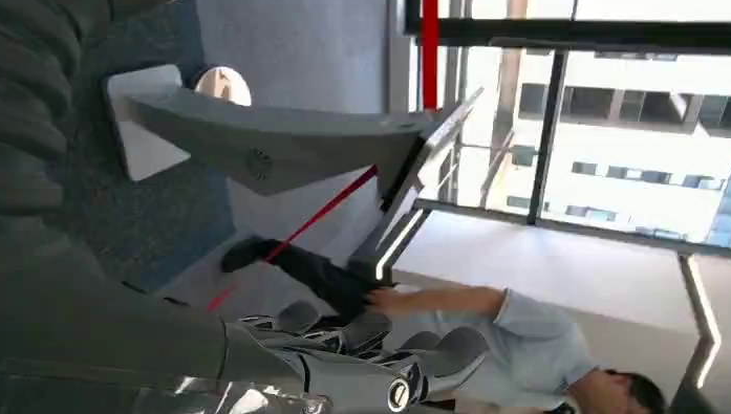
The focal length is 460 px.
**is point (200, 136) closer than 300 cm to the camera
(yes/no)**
yes

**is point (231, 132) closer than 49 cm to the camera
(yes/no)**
no

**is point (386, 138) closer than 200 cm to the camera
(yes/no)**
yes

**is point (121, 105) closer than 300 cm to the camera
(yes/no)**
yes

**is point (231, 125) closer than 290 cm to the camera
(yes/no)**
yes

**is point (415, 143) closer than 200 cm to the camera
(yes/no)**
yes

